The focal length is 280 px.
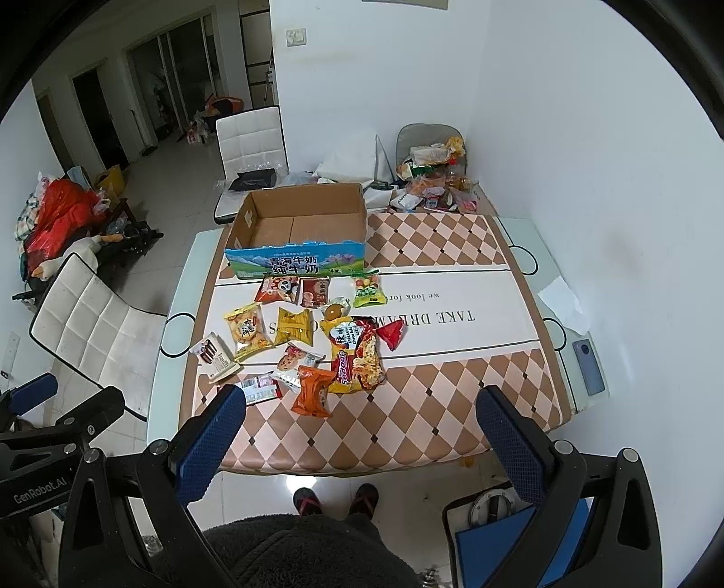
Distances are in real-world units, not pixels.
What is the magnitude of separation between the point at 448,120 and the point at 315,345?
51.54 inches

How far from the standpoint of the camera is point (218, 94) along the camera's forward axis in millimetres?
2654

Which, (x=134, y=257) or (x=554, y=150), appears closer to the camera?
(x=554, y=150)

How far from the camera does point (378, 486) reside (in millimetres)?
1002

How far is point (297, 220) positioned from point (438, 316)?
49.2 centimetres

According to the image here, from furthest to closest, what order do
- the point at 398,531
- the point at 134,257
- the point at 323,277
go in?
1. the point at 134,257
2. the point at 398,531
3. the point at 323,277

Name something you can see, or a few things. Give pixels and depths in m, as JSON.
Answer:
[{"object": "large yellow noodle bag", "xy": [355, 358], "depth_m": 0.569}, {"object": "open cardboard milk box", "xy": [301, 226], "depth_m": 0.794}, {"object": "phone", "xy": [588, 367], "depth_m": 0.568}, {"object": "yellow biscuit bag", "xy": [247, 330], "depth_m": 0.615}, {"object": "orange packet", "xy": [312, 389], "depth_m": 0.525}]

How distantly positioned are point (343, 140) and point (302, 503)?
1.690 meters

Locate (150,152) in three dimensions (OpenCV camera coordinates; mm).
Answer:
(-3018, -2196, 2716)

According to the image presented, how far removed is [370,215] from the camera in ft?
2.805

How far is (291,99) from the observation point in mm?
1045

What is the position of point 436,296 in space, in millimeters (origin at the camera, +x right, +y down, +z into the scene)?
(194, -23, 702)

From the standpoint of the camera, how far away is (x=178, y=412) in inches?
20.21

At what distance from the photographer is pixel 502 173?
100.5cm

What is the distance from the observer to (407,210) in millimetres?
1271

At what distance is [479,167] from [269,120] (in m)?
1.151

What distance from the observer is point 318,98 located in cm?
106.3

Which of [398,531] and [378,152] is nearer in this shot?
[398,531]
